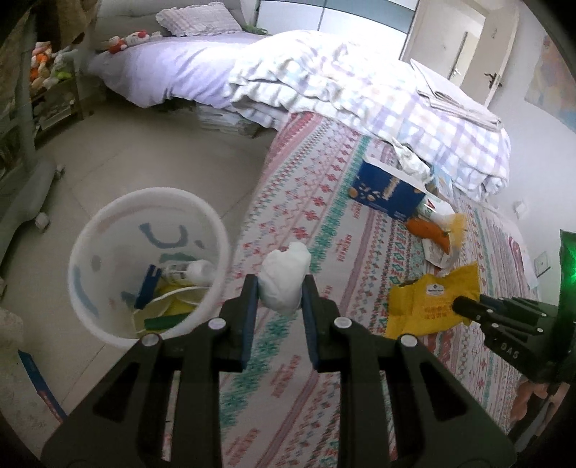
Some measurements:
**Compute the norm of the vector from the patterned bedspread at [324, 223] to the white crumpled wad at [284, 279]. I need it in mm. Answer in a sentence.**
The actual distance between the patterned bedspread at [324, 223] and the white crumpled wad at [284, 279] is close to 137 millimeters.

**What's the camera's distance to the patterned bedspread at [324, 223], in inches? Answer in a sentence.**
From the lens, the patterned bedspread at [324, 223] is about 9 inches away.

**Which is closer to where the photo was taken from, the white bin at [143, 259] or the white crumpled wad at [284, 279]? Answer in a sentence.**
For the white bin at [143, 259] versus the white crumpled wad at [284, 279], closer to the camera is the white crumpled wad.

